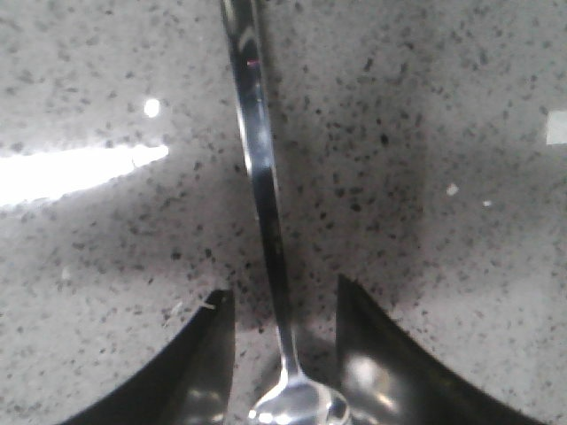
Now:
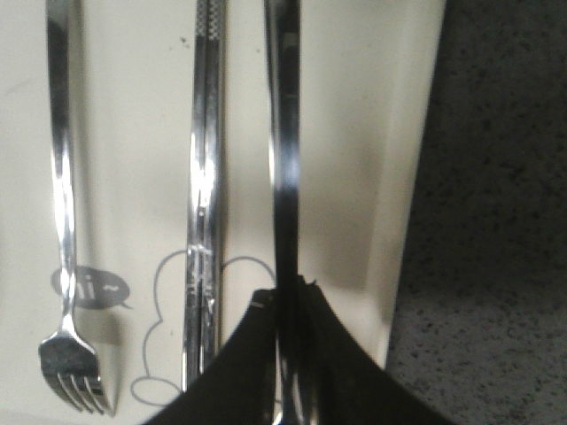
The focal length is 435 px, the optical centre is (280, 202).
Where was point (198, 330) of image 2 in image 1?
out of view
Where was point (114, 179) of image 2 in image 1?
out of view
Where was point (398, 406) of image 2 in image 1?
on the gripper
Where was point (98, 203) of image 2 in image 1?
out of view
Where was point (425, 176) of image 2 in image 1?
out of view
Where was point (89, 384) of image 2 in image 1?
out of view
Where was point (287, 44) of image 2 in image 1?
moved
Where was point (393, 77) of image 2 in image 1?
out of view
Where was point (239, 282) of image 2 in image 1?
out of view
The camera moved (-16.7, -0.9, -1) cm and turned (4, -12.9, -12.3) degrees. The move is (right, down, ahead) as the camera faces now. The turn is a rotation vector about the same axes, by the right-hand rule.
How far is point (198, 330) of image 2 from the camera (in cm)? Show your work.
In image 1: out of view, so can't triangulate
Estimated depth ~ 16.8 cm
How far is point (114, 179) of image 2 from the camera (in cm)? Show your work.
In image 1: out of view, so can't triangulate
Estimated depth ~ 15.9 cm
